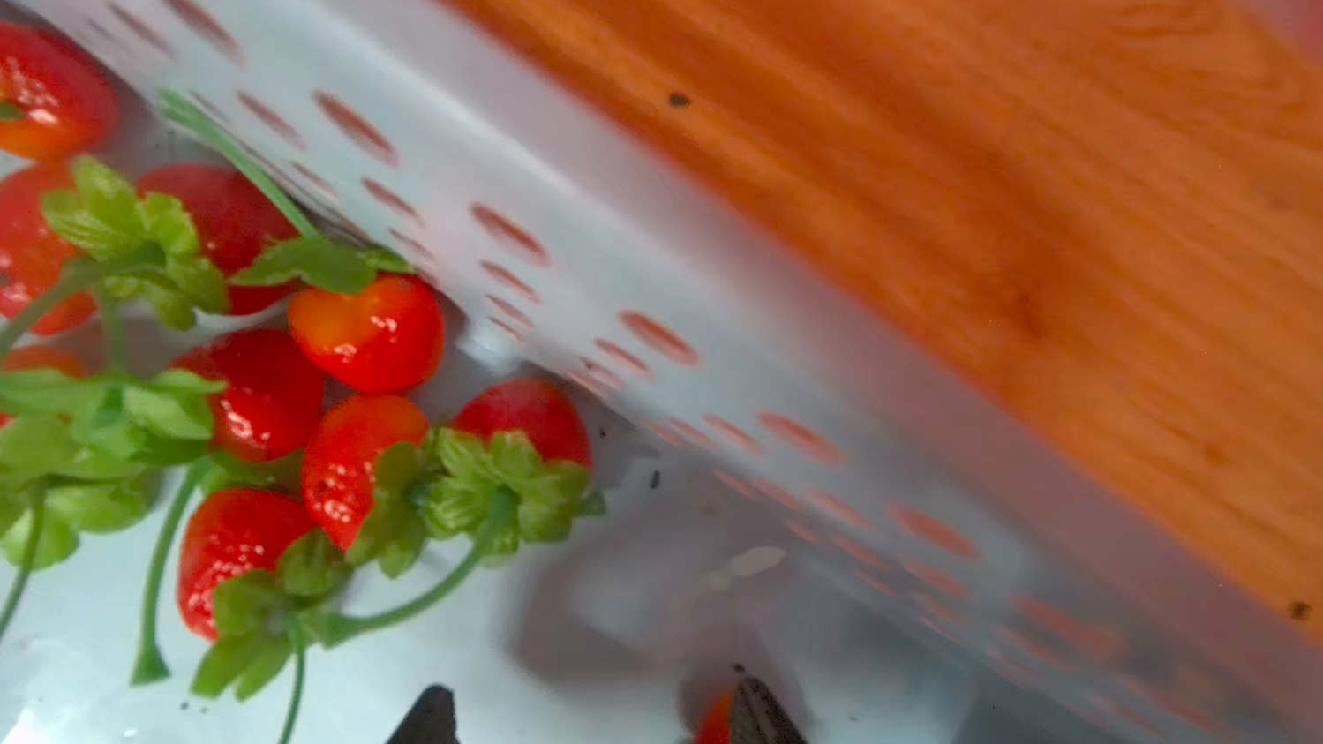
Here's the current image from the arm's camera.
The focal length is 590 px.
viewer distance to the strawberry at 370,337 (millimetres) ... 102
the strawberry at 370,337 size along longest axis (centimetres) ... 2.4
